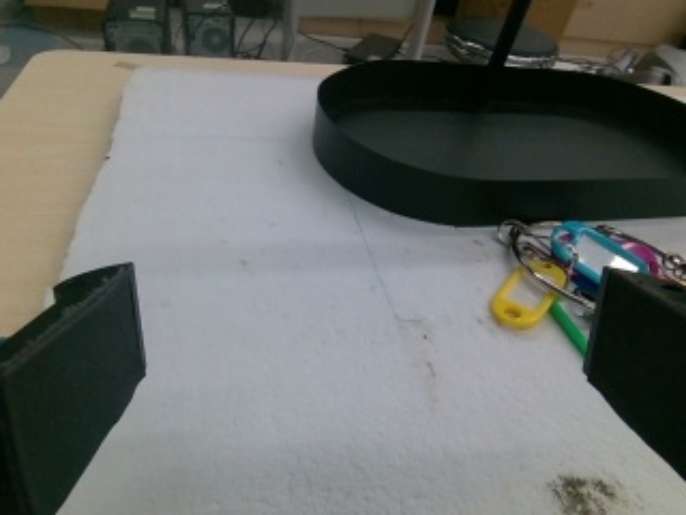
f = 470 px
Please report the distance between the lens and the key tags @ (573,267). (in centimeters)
22.8 centimeters, roughly.

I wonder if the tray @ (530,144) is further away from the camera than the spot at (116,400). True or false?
True.

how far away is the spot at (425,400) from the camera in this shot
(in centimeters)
Close to 17.2 centimeters.

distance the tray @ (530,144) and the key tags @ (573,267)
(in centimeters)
It comes to 14.6 centimeters.

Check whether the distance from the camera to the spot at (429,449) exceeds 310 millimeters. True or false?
False.

